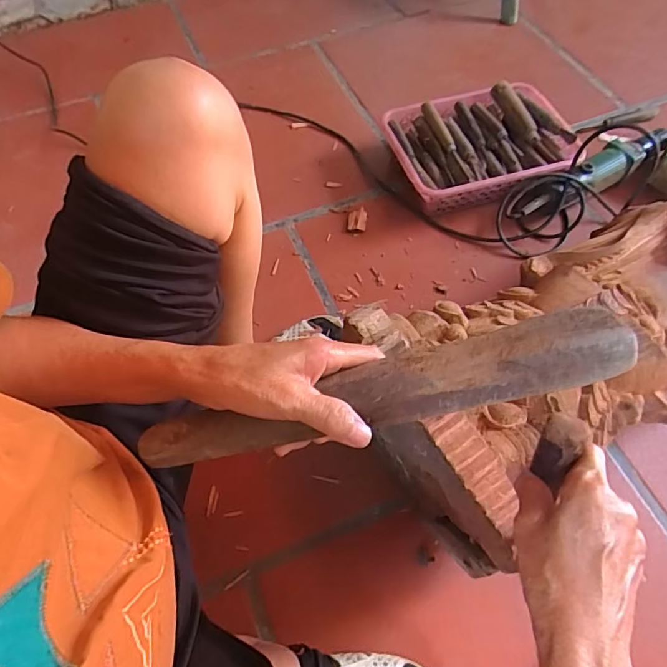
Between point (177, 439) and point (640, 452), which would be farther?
point (640, 452)

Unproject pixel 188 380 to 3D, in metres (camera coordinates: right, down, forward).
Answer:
(-0.096, 0.031, 0.318)

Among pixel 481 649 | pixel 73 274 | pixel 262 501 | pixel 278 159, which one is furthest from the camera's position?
pixel 278 159

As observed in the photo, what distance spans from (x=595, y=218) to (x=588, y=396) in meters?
0.49

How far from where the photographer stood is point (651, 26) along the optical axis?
46.20 inches

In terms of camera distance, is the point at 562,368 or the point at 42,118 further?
the point at 42,118

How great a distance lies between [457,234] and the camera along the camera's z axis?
2.799 ft

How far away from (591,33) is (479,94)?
0.49 metres

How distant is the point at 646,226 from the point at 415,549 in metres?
0.53

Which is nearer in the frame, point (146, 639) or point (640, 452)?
point (146, 639)

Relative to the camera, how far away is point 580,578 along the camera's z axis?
0.26 m

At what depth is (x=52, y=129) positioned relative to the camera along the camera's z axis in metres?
1.00

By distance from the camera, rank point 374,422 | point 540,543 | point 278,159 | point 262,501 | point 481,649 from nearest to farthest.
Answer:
point 540,543 < point 374,422 < point 481,649 < point 262,501 < point 278,159

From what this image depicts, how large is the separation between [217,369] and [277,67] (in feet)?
3.21

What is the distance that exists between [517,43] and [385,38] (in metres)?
0.31

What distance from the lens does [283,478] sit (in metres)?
0.65

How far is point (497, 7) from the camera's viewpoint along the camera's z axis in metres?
1.17

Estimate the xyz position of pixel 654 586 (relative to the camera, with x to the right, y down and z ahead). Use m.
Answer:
(0.396, 0.312, 0.590)

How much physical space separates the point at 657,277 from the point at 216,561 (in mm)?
683

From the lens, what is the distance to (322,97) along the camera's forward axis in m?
1.04

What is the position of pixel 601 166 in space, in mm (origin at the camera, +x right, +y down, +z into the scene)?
(482, -299, 859)

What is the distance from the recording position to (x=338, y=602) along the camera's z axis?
0.58 meters

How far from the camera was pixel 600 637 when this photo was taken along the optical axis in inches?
9.49
